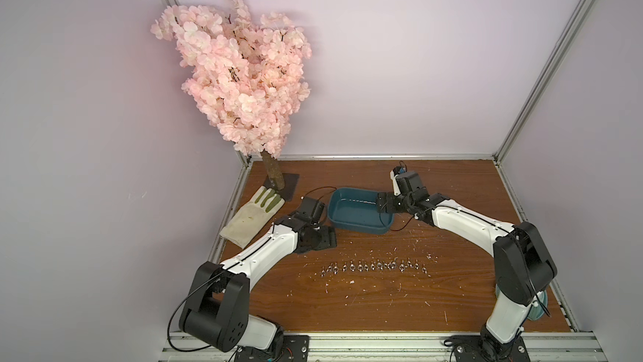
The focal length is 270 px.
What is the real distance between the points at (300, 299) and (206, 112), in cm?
61.5
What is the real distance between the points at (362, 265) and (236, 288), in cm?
52.8
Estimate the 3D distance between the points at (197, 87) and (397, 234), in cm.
77.2
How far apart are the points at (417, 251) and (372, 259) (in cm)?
16.1
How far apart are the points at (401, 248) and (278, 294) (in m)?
0.44
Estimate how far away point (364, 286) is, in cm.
86.5
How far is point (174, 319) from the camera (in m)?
0.42
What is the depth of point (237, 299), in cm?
42.8
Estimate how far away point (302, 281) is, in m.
0.88
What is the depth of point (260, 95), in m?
0.64
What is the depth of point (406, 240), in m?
0.97
